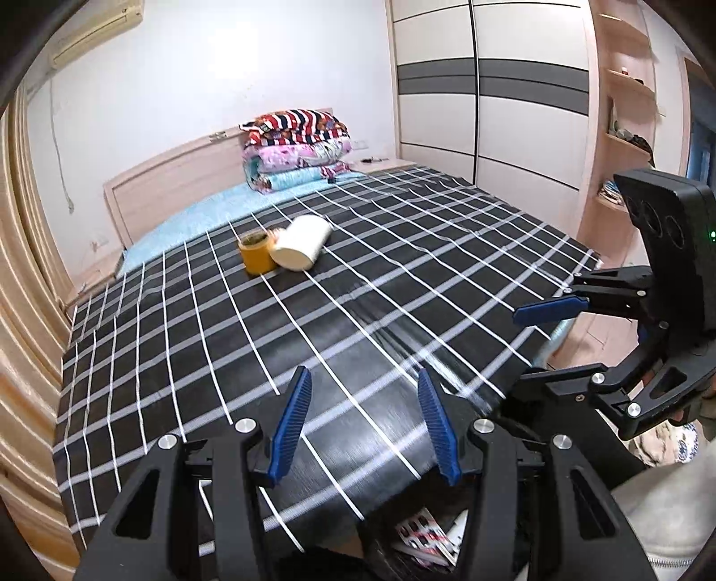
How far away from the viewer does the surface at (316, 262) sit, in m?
Close to 0.349 m.
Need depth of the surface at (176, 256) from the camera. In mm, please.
About 399 mm.
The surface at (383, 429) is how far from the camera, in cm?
Around 18.7 cm.
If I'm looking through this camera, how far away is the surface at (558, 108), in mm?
994 mm, roughly.
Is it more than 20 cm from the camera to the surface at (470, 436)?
Nope.
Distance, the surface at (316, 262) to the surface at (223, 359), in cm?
My estimate is 17.2 cm.
